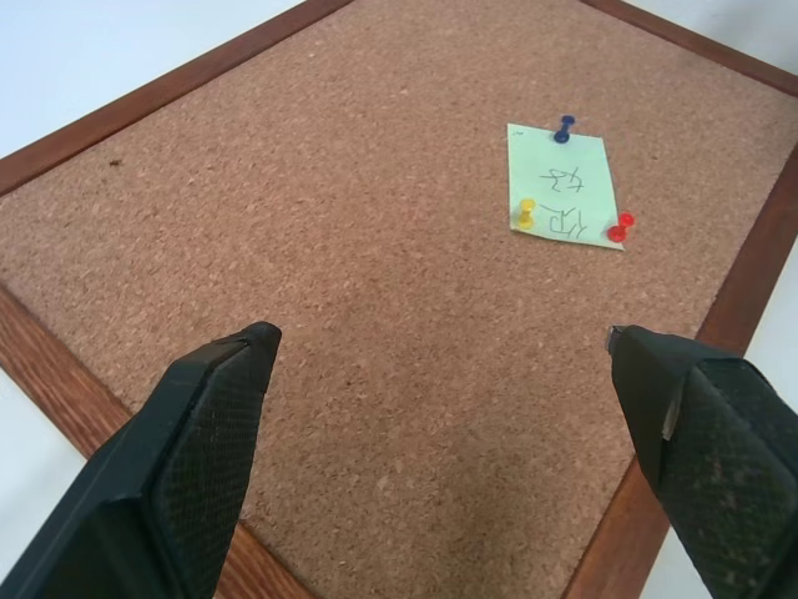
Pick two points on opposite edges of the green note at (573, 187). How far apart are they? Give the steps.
True size ~ 5.0 cm
Opposite edges: (508, 178), (612, 193)
Size in pixels = sqrt((612 - 508)**2 + (193 - 178)**2) = 105 px
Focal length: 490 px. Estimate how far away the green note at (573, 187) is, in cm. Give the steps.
Distance = focal length * true size / size in pixels = 490 * 5.0 / 105 = 23.3 cm
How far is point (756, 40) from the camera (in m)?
0.332
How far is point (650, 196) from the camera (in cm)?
23.3
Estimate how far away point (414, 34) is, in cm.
28.8
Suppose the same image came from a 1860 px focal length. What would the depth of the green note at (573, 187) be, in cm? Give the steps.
Distance = focal length * true size / size in pixels = 1860 * 5.0 / 105 = 88.6 cm
